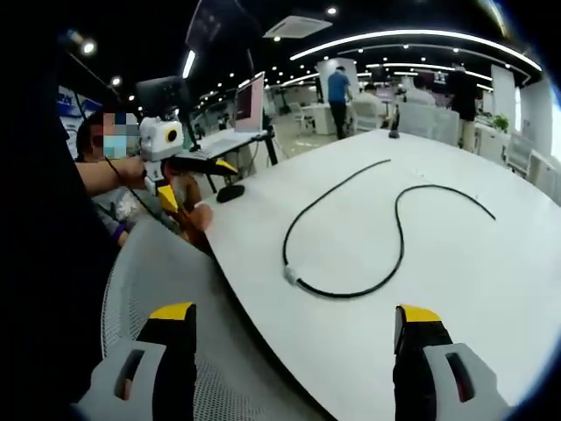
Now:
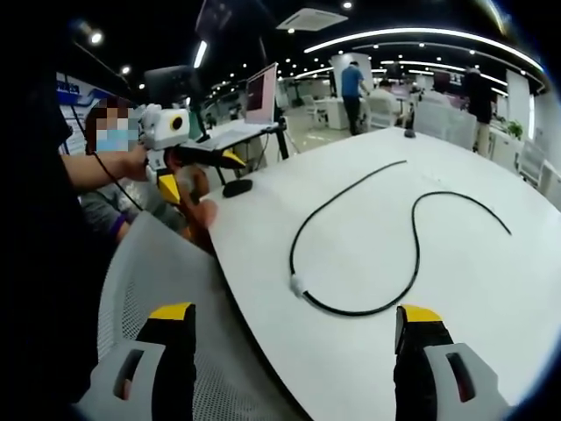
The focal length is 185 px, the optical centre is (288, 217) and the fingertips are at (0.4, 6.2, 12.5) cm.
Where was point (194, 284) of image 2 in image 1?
[193, 284]
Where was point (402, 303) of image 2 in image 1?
[393, 291]
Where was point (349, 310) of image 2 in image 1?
[339, 293]
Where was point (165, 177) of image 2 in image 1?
[163, 188]
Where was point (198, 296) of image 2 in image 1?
[198, 295]
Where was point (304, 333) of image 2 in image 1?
[299, 317]
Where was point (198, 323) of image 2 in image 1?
[199, 323]
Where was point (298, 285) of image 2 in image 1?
[291, 273]
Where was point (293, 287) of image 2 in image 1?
[286, 276]
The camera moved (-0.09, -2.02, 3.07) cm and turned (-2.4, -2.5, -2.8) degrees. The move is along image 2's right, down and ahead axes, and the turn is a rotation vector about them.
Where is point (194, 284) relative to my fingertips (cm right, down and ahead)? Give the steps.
In image 1: (193, 284)
Lens distortion: too large to triangulate
Estimated depth ≈ 28.1 cm
Right of the camera ≈ -16.7 cm
Down from the camera ≈ 11.9 cm
From the fingertips = (right, down, depth) - fingertips = (-16.7, 11.9, 28.1) - (0.4, 6.2, 12.5) = (-17.1, 5.7, 15.6) cm
Between the fingers? no
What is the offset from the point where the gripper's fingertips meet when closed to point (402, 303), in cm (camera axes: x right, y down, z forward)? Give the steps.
In image 1: (393, 291)
Lens distortion: too large to triangulate
Estimated depth ≈ 20.6 cm
Right of the camera ≈ 16.2 cm
Down from the camera ≈ 12.2 cm
From the fingertips = (right, down, depth) - fingertips = (16.2, 12.2, 20.6) - (0.4, 6.2, 12.5) = (15.8, 6.0, 8.1) cm
Between the fingers? no
